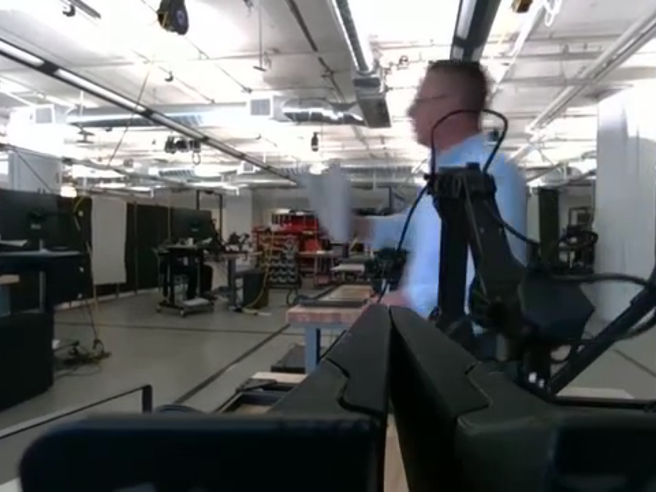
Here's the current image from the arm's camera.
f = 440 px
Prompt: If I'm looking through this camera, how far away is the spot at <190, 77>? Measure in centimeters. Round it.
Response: 472 centimeters

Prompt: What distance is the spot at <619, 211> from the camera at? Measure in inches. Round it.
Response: 174 inches

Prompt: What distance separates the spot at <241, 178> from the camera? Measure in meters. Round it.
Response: 5.95 meters

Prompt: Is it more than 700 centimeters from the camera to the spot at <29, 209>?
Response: nope

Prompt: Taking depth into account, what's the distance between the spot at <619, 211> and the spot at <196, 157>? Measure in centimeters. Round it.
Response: 507 centimeters

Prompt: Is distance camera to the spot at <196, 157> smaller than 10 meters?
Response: yep

